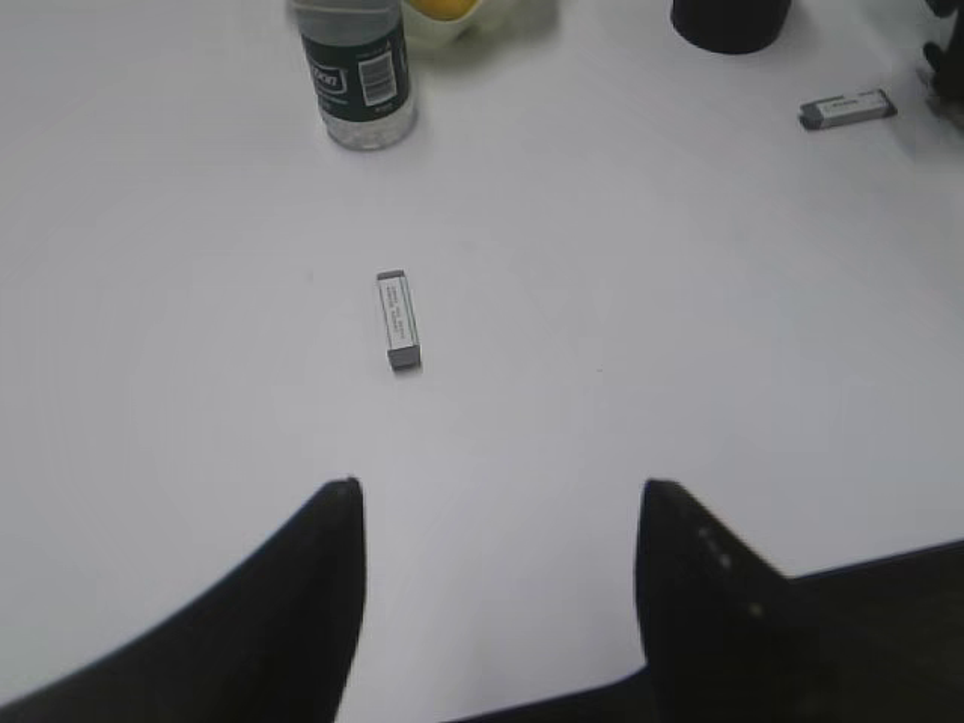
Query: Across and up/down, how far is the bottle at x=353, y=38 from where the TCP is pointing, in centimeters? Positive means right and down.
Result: (-7.4, -8.3)
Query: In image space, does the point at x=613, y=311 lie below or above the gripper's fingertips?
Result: above
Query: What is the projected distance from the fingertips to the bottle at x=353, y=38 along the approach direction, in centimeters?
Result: 31.7
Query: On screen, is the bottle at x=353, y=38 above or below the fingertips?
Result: above
